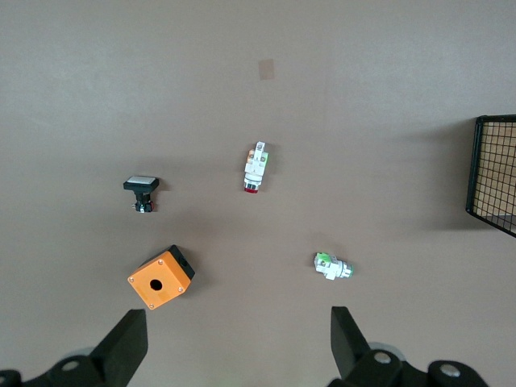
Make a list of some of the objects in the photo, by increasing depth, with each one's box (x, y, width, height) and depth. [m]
1. black wire basket: [466, 114, 50, 123], 0.477 m
2. white cylindrical connector: [244, 142, 24, 52], 0.492 m
3. orange and black box: [127, 245, 68, 65], 0.524 m
4. white cylindrical connector: [314, 252, 39, 28], 0.524 m
5. black plastic part: [169, 245, 26, 35], 0.566 m

